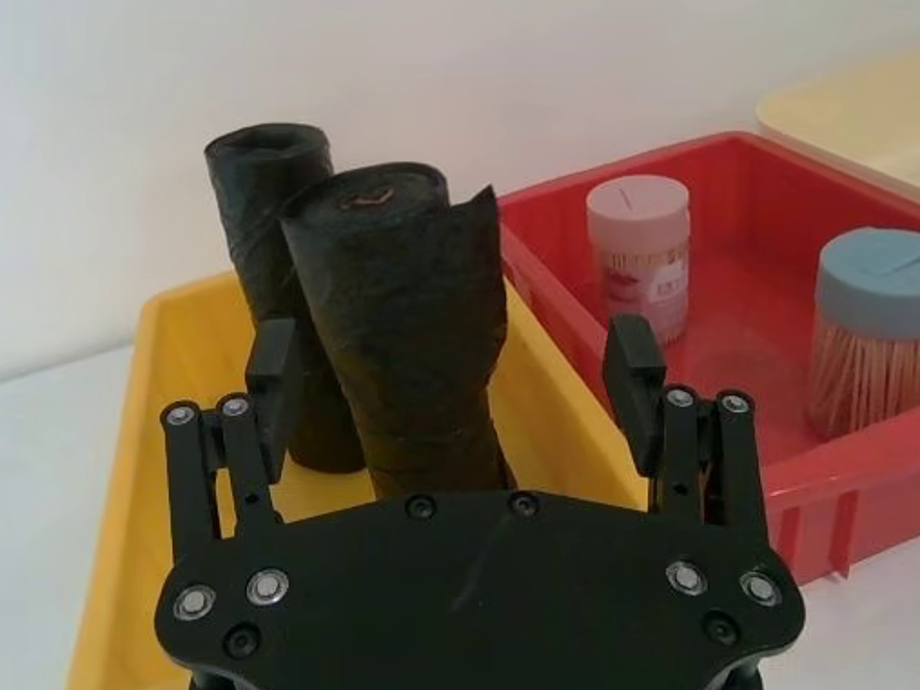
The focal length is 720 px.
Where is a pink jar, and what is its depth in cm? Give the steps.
Position in the image: (637, 213)
Endpoints: (596, 259), (686, 259)
Span in pixels = 686 − 596 = 90 px
Physical span ≈ 4.7 cm
Distance = focal length × physical span / span in pixels = 720 × 4.7 / 90 = 37.6 cm
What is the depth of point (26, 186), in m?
0.404
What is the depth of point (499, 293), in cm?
22.4
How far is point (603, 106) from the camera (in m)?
0.514
